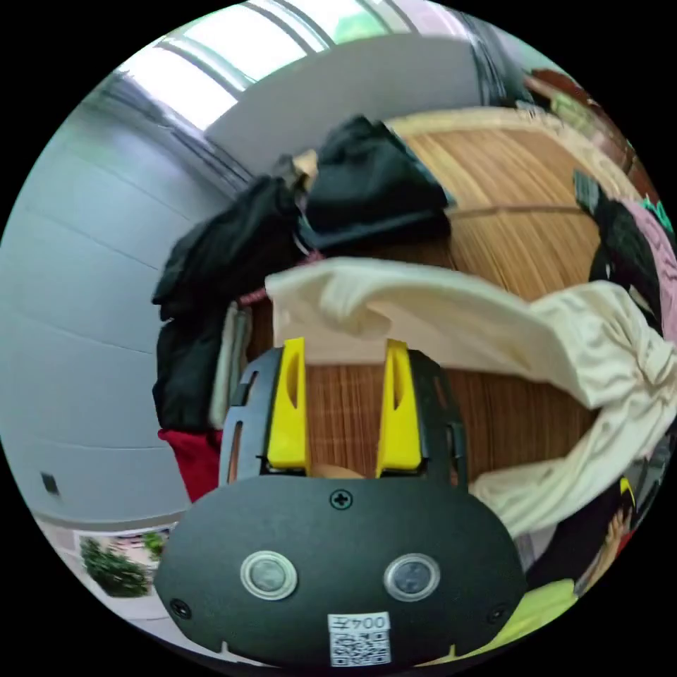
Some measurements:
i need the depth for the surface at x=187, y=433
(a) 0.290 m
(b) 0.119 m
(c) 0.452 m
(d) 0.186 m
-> (c) 0.452 m
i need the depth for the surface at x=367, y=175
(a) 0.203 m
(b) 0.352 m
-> (b) 0.352 m
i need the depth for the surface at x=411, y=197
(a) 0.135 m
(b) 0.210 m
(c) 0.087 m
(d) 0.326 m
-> (d) 0.326 m
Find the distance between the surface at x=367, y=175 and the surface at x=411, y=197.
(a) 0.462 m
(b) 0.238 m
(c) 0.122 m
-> (c) 0.122 m
